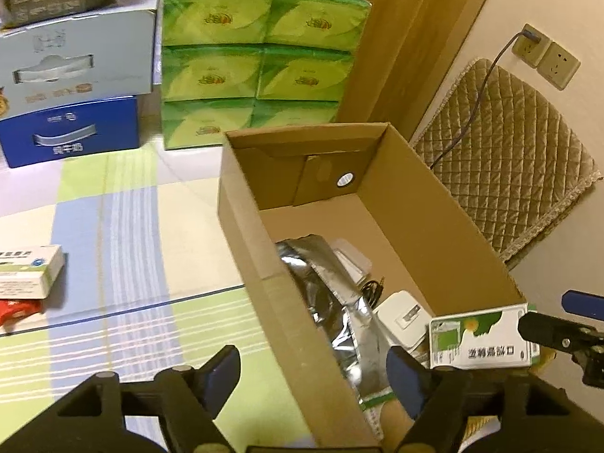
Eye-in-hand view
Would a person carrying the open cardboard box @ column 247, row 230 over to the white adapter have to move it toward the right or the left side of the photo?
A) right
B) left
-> A
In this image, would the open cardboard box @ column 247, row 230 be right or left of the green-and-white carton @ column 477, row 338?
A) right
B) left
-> B
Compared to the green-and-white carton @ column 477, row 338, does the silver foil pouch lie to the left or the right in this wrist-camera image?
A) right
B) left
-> B
